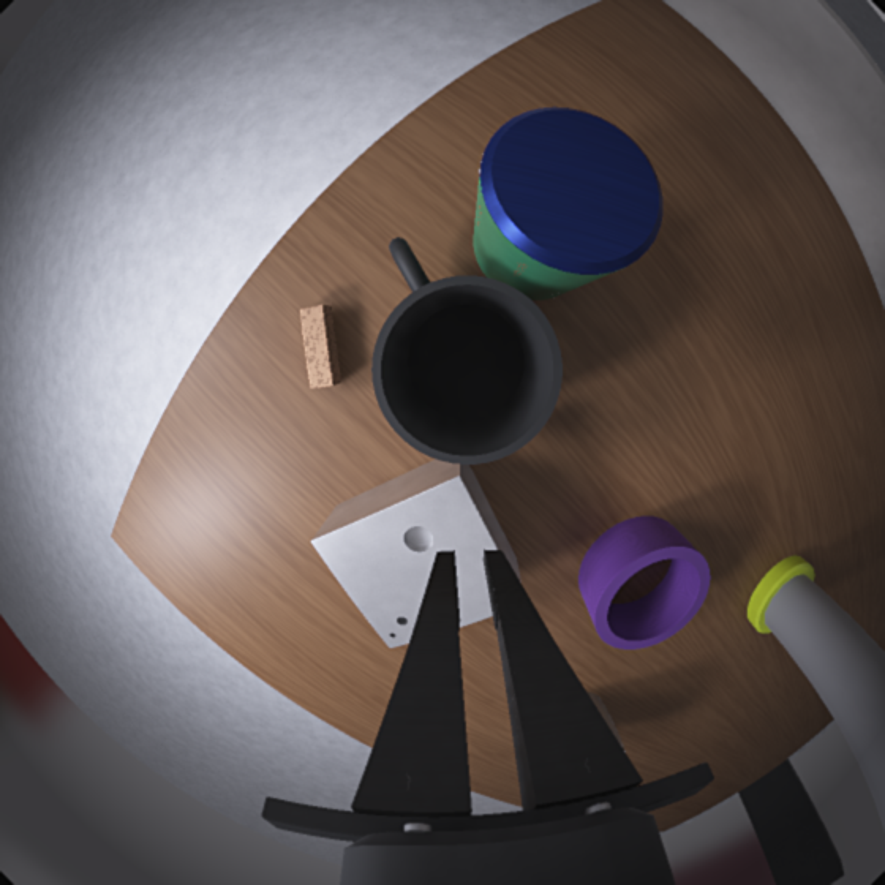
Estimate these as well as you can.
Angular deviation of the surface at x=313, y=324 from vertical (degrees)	90
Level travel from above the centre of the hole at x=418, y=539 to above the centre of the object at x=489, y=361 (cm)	9.9
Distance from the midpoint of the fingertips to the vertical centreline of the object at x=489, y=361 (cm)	7.0
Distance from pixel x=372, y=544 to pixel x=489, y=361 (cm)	13.2
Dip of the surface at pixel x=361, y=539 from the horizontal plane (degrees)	0
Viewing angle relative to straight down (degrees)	16
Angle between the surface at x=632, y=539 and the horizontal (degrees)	90
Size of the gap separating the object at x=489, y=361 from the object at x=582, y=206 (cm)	0.8
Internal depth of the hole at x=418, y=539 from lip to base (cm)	0.6
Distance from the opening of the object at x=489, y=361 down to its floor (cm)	7.0
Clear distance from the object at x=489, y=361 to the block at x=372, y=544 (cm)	1.4
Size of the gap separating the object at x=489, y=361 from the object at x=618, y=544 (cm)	12.0
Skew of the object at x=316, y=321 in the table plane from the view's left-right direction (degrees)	84
